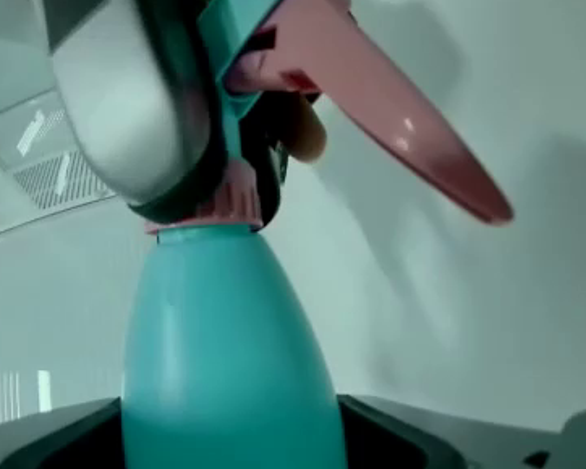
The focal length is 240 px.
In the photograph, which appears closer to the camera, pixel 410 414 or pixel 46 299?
pixel 410 414

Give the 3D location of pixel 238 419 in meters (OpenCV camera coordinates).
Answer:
(-0.013, 0.050, 0.053)

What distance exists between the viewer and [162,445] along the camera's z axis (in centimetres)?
5.0

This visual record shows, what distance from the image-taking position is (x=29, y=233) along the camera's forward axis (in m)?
0.445

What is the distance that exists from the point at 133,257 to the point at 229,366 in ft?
1.886

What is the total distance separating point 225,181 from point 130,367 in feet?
0.231

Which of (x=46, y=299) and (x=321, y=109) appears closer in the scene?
(x=321, y=109)

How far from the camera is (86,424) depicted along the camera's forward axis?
0.041 m

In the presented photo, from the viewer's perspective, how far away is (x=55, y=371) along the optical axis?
1.047 feet

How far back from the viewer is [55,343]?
1.139 ft

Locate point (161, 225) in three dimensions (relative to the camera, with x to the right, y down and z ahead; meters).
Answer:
(-0.044, -0.004, 0.075)

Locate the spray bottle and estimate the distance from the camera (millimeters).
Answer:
(227, 401), 55 millimeters

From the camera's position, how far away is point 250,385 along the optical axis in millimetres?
58

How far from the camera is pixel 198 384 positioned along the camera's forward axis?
0.056m

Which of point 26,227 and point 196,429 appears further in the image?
point 26,227

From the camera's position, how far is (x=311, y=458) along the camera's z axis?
56 millimetres

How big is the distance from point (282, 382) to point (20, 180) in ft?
3.415

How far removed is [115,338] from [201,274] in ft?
1.711
